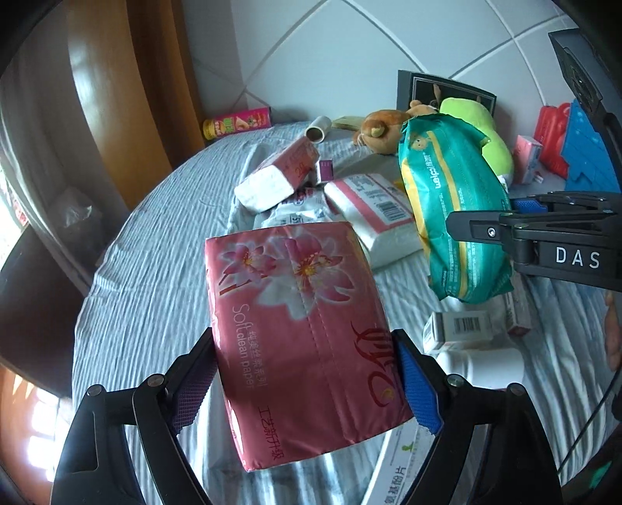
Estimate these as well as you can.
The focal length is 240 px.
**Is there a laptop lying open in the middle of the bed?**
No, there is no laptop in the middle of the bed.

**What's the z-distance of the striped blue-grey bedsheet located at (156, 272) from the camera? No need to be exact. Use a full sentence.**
The distance from the camera to the striped blue-grey bedsheet located at (156, 272) is 29 cm.

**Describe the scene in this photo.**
A black gripper is around a pink, flower-printed package above a bed with a striped, light blue-grey sheet. Boxes, packets, a white bottle and soft toys are spread over the bed behind it. A pale padded surface with diagonal seams is at the back, with a curtain on the left.

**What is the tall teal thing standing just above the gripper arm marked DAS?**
A teal plastic packet

